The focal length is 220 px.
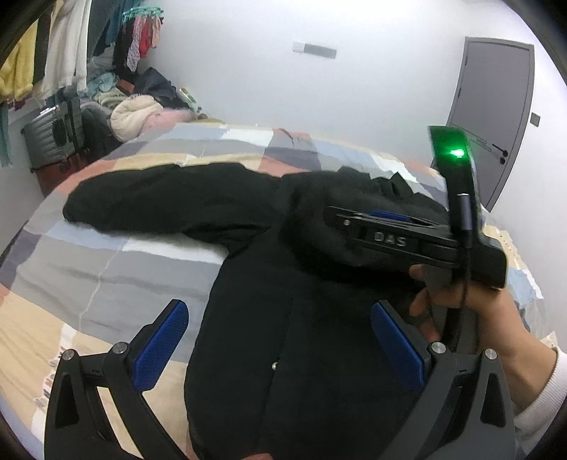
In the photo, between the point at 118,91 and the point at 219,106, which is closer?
the point at 118,91

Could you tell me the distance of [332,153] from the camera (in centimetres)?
76.0

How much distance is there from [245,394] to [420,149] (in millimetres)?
2320

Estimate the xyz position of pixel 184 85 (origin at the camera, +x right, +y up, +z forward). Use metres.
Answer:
(-0.805, 1.307, 1.403)

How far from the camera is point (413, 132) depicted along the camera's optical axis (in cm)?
158.8

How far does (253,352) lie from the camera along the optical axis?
0.192m

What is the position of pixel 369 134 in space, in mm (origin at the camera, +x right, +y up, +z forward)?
(808, 921, 1677)

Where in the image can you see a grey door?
(496, 117)

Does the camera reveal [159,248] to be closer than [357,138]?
Yes

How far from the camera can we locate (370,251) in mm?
253

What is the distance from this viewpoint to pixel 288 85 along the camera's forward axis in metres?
1.450

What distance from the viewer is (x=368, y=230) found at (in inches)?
6.30

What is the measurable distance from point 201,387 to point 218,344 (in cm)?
4.9

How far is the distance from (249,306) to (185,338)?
0.284 ft

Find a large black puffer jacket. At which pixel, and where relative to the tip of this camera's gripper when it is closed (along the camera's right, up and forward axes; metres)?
(283, 318), offset (0.006, -0.052, 0.095)

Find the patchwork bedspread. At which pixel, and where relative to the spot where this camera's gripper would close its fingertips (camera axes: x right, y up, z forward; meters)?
[106, 268], offset (-0.266, -0.013, 0.128)

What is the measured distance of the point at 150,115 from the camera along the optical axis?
120.6cm

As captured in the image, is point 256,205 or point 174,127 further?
point 174,127

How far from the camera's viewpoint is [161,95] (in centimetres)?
125.3

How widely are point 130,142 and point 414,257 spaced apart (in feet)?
3.194
